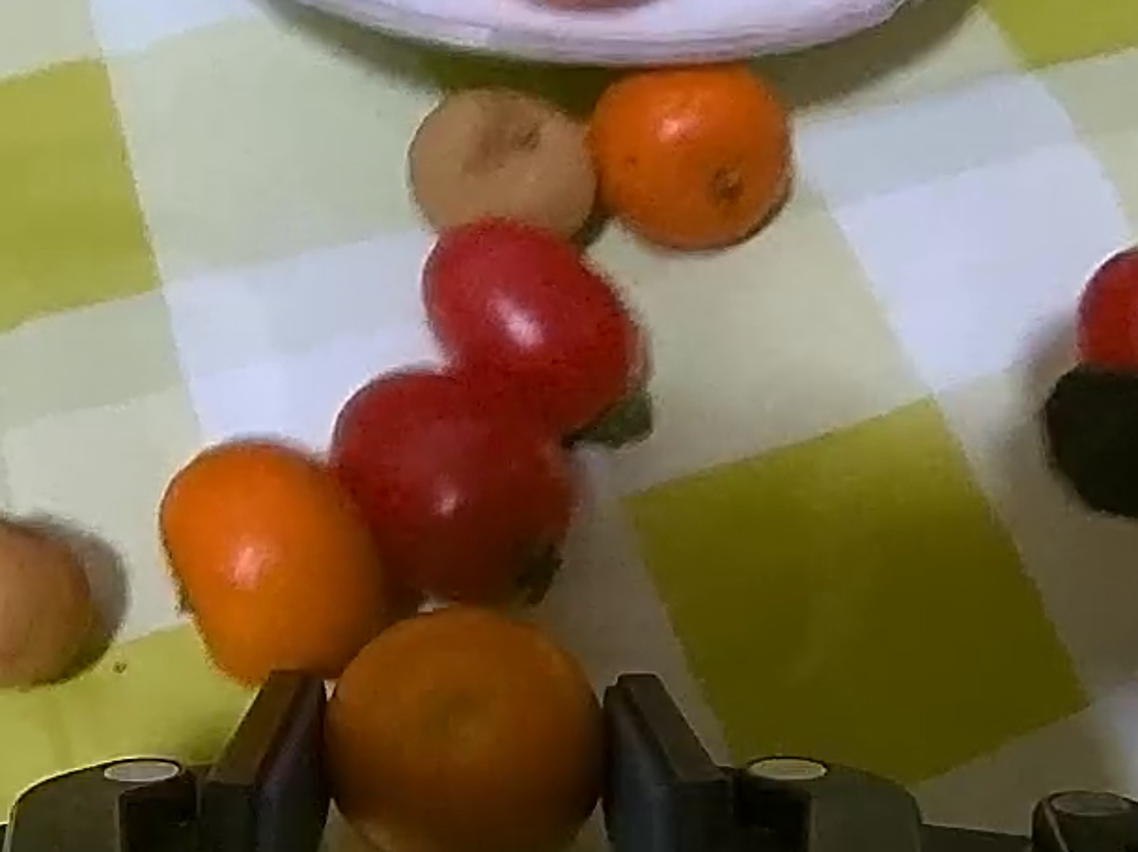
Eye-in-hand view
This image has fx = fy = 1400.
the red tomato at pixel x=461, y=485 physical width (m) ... 0.03
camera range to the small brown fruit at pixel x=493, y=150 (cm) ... 22
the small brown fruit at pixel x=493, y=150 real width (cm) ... 3
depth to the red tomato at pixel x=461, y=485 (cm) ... 19
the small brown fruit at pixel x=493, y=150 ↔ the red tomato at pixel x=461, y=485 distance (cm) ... 6
